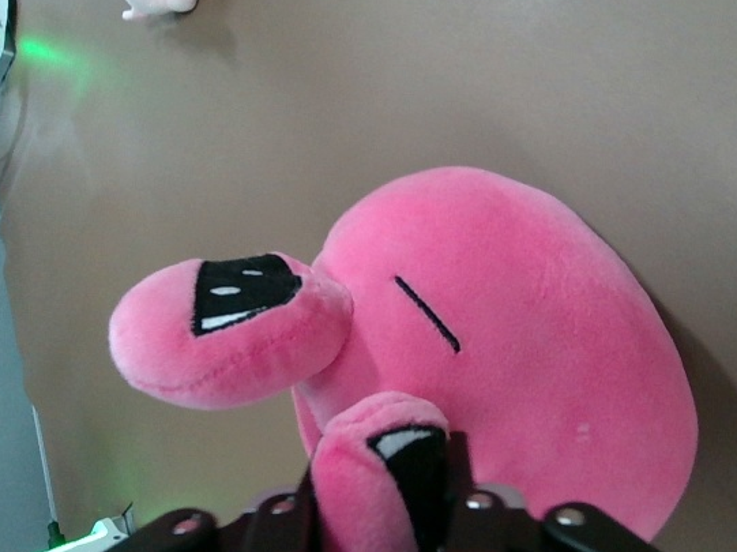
<question>Forward gap along the gripper's axis between gripper tips and the pink toy at (534, 349)? (Unit: centimetres) Just the number.</question>
<answer>2.2</answer>
<question>Before grasping the pink toy at (534, 349), should you move the gripper right?</question>
<answer>yes</answer>
<question>Tell me the up/down offset of the pink toy at (534, 349) relative to the end effector's line of sight in the wrist image. (Unit: centimetres) Just the number. Count up as positive.</question>
<answer>2.9</answer>
